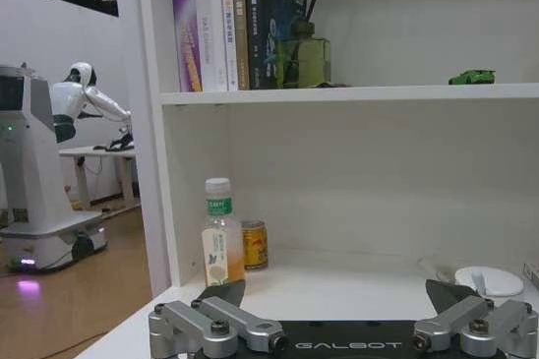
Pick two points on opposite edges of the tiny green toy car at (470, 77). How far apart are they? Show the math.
Actual span ≈ 6.9 cm
Endpoints: (450, 78), (495, 76)
Apparent span = √((495 - 450)² + (78 - 76)²) = 45 px
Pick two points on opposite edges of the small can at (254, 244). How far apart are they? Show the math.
Actual span ≈ 9.6 cm
Endpoints: (253, 221), (257, 269)
Apparent span = √((257 - 253)² + (269 - 221)²) = 48 px
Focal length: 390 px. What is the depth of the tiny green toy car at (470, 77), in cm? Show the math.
Distance from the camera = focal length · actual span / apparent span = 390 · 6.9 / 45 = 59.8 cm
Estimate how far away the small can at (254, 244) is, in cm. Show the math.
Distance from the camera = focal length · actual span / apparent span = 390 · 9.6 / 48 = 78.0 cm
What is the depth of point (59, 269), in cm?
263.1
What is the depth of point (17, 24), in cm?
337.9
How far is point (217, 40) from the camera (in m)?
0.64
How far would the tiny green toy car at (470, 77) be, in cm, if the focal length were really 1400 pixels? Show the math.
Distance from the camera = focal length · actual span / apparent span = 1400 · 6.9 / 45 = 214.7 cm
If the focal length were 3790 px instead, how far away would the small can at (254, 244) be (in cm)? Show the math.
Distance from the camera = focal length · actual span / apparent span = 3790 · 9.6 / 48 = 758.0 cm
